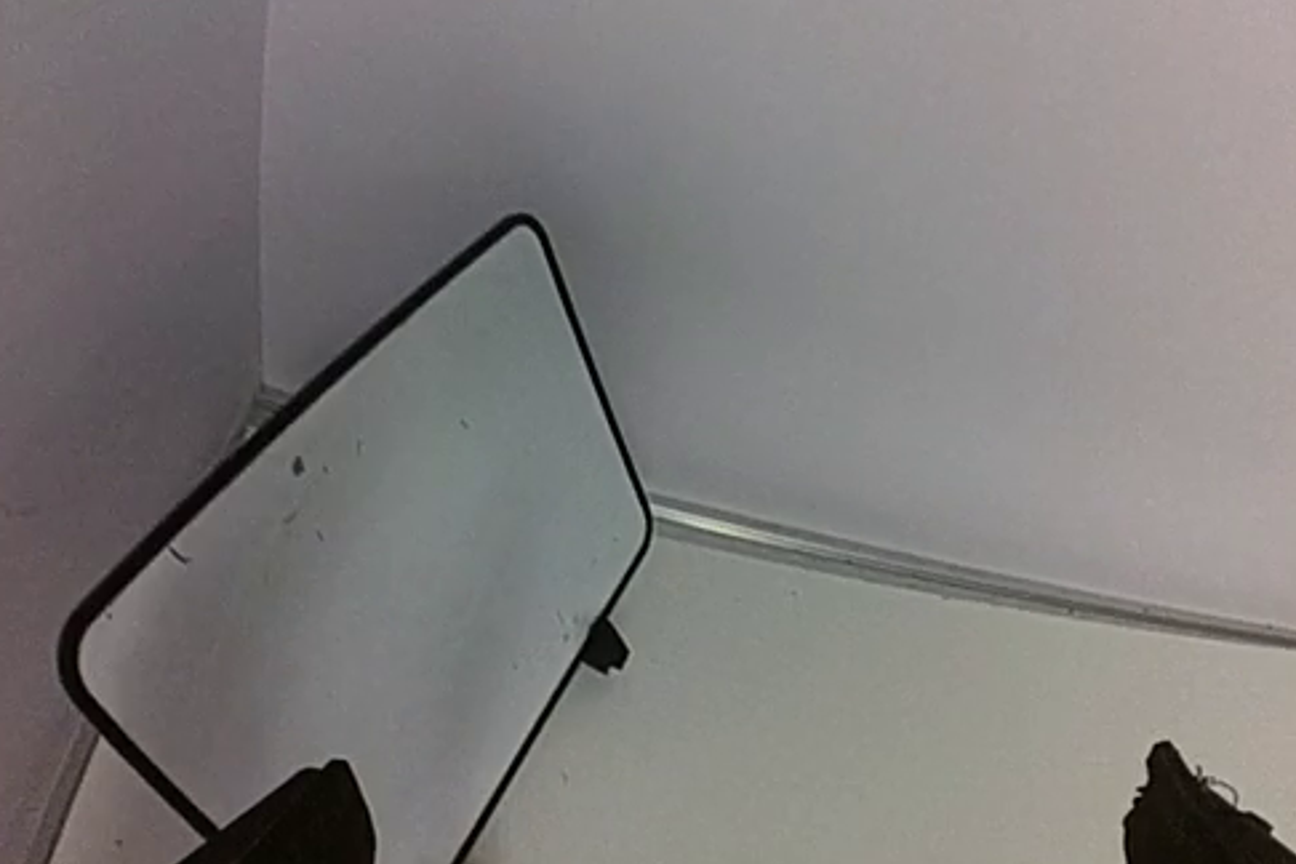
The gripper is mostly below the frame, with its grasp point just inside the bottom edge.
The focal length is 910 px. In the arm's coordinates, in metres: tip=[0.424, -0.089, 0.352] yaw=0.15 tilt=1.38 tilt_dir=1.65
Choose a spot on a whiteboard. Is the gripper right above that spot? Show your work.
Whiteboard: pixel (380, 588)
Going straight down, the gripper lands: below the image
Gap right in the image ≈ -0.078 m
Gap up in the image ≈ 0.166 m
Image right, in the arm's axes = (cos(yaw), sin(yaw)) = (cos(0.15), sin(0.15)) = (0.989, 0.149)
Image up, in the arm's axes = (-sin(yaw), cos(yaw)) = (-0.149, 0.989)
Move = gap right × image right + gap up × image up = -0.078 × (0.989, 0.149) + 0.166 × (-0.149, 0.989) = (-0.102, 0.153) m
Target = tip + move = (0.424, -0.089) + (-0.102, 0.153) = (0.322, 0.064) m
Length of the move = √((-0.102)² + 0.153²) = 0.184 m
Lined up (within 0.02 m)? 0.184 ≥ 0.02, so no
